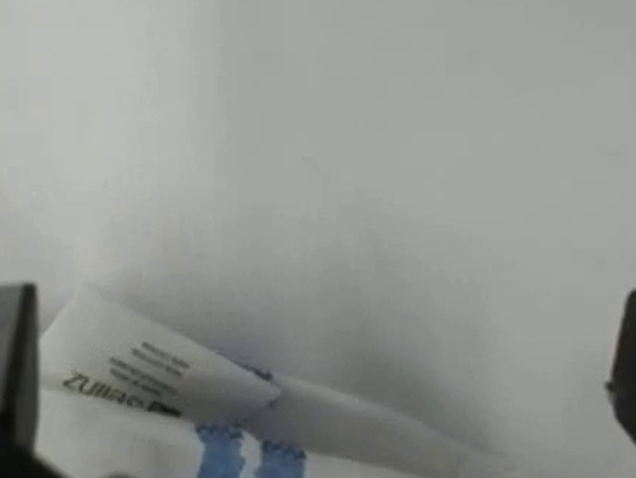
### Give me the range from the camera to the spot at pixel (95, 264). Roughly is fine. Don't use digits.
Two hundred sixty-five millimetres

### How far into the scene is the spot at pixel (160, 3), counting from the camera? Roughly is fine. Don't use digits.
Two hundred forty-seven millimetres

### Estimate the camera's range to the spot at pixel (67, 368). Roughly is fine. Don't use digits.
Two hundred forty-nine millimetres

